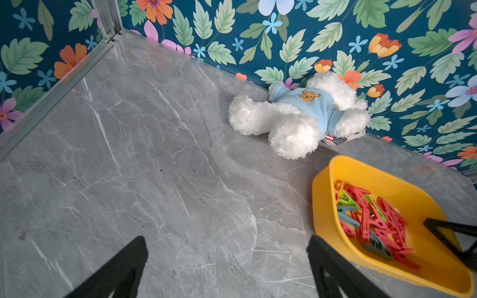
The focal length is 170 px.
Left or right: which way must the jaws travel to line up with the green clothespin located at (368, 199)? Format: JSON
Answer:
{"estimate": "right"}
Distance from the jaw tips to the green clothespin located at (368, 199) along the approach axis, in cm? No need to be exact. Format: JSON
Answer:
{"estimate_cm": 21}
